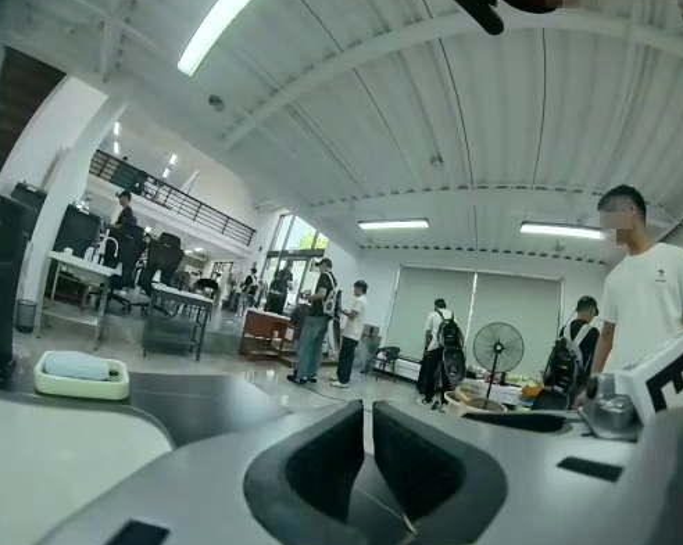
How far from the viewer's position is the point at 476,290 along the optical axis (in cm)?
422.8

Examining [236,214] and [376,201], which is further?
[236,214]

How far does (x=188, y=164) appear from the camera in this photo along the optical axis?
5.195 meters

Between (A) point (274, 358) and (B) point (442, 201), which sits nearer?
(B) point (442, 201)

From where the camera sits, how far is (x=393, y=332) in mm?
5139

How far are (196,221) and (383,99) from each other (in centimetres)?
613.0

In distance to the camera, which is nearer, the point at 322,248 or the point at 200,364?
the point at 200,364

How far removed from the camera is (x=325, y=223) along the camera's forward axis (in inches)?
190.28

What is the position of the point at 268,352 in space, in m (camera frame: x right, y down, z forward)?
(-1.390, 1.482, 3.700)

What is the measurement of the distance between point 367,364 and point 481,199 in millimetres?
4202

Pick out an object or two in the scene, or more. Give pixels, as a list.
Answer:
- pale soap dish (83,372)

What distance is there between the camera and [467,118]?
1.664 m

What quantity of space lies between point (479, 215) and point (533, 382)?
143.93 inches

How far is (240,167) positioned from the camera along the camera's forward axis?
3.241 m

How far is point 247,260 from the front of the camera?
629.6 centimetres

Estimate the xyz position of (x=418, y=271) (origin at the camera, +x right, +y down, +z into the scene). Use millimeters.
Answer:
(1948, -54, 5096)

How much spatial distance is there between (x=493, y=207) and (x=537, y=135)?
141.0 centimetres

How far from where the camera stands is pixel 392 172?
2844 mm
